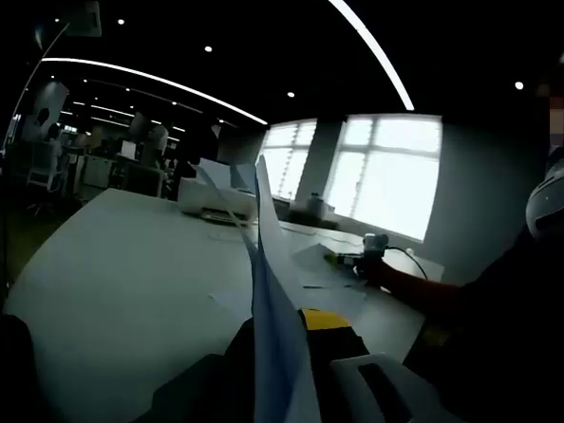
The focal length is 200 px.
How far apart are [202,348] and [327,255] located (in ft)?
1.66

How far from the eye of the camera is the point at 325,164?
11.114 ft

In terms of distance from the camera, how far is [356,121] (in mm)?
3104

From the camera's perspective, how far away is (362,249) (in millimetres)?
1221

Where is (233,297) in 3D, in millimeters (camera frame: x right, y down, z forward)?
(-82, 141, 303)

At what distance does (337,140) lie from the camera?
10.774 feet

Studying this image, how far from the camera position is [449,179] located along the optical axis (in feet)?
6.21

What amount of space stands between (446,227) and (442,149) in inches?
42.34

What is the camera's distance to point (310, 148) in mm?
3723

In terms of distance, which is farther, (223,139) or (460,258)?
(223,139)

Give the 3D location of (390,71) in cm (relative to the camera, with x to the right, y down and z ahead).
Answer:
(108.7, -145.1, 145.3)

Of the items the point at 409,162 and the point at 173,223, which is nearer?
the point at 173,223

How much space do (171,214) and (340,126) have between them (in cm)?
332.9

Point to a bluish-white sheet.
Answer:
[272,300]

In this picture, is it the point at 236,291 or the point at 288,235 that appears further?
the point at 288,235

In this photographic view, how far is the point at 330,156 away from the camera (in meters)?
3.33

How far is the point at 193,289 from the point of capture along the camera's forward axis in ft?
0.93

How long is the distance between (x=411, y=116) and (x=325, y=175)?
181.6cm
